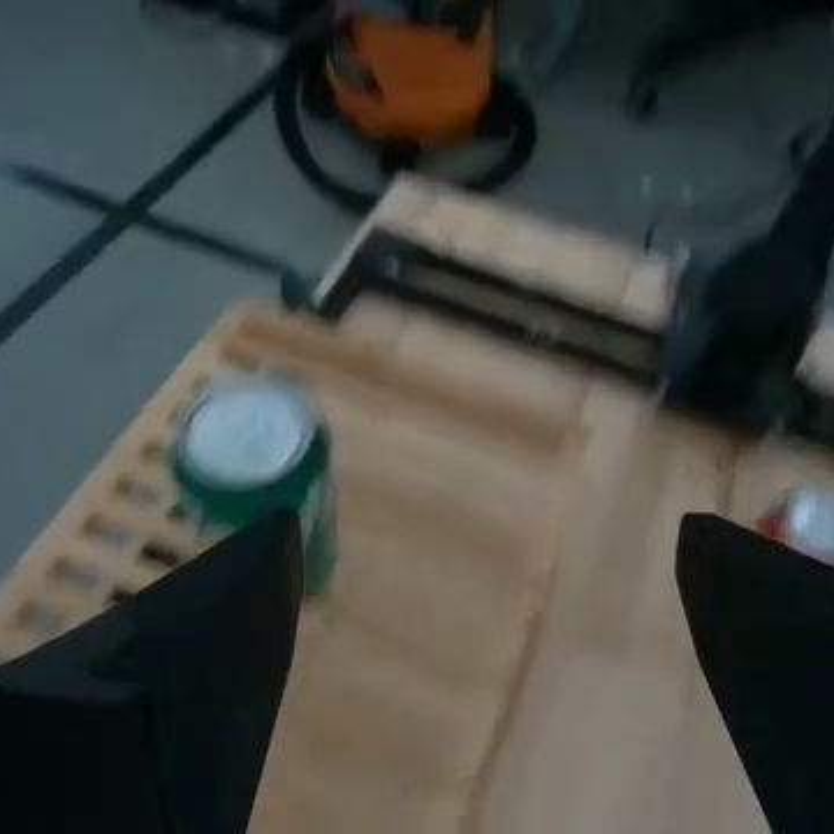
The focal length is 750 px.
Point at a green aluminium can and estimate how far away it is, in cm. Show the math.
Pixel: (253, 443)
Edge pixels: (181, 491), (329, 482)
Apparent size = sqrt((329 - 181)^2 + (491 - 482)^2) = 148 px
Real size: about 5.9 cm
Distance from the camera = focal length * real size / apparent size = 750 * 5.9 / 148 = 29.9 cm
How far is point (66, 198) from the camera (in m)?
2.018
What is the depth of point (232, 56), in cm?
253.2
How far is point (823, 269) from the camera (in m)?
0.583
